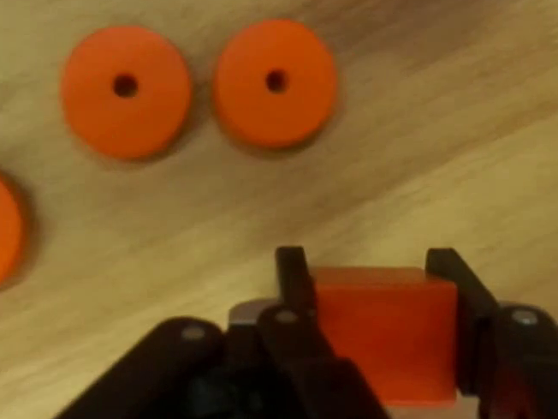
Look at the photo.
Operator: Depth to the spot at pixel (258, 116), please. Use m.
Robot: 0.180 m
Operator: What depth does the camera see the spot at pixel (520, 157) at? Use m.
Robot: 0.208 m
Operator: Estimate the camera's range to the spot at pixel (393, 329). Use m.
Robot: 0.141 m
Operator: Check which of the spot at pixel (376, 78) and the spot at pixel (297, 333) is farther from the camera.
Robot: The spot at pixel (376, 78)
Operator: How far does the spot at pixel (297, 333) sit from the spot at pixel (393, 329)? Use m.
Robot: 0.030 m
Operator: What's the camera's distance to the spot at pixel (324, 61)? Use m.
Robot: 0.184 m
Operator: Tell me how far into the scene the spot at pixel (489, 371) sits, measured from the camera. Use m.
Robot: 0.126 m
